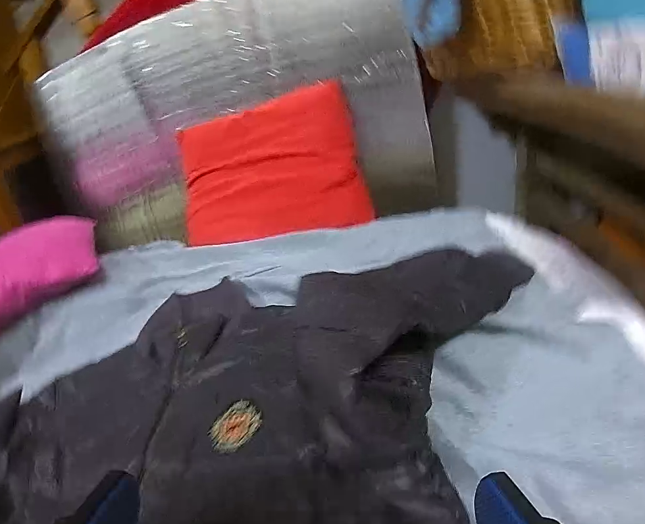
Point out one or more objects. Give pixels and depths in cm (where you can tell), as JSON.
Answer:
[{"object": "round badge", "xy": [235, 428], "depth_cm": 32.3}, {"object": "wicker basket", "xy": [501, 15]}, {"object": "red cushion", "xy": [278, 166], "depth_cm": 84.3}, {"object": "dark quilted jacket", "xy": [297, 482], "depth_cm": 25.8}, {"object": "silver quilted panel", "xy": [271, 54], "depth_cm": 86.8}, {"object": "grey sheet", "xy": [547, 390], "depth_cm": 29.7}]

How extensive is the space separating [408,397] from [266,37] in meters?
0.872

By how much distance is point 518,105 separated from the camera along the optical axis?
1.816 ft

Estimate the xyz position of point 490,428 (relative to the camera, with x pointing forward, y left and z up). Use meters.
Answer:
(0.285, -0.138, -0.127)

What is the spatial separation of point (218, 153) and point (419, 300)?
698mm

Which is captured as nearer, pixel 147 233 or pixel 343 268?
pixel 343 268

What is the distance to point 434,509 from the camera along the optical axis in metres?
0.216

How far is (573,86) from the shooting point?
0.383m

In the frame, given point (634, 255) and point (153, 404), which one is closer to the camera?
point (153, 404)

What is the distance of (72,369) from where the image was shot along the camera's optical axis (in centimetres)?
51.6

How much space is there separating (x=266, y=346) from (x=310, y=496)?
0.192m

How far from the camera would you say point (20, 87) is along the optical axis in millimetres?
892

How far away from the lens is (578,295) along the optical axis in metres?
0.407

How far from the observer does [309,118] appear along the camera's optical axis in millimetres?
867

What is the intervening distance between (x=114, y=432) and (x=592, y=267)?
63.5cm

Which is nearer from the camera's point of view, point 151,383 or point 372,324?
point 372,324

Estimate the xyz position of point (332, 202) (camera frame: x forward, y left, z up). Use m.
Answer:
(0.809, -0.019, 0.121)

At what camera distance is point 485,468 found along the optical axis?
25.3cm
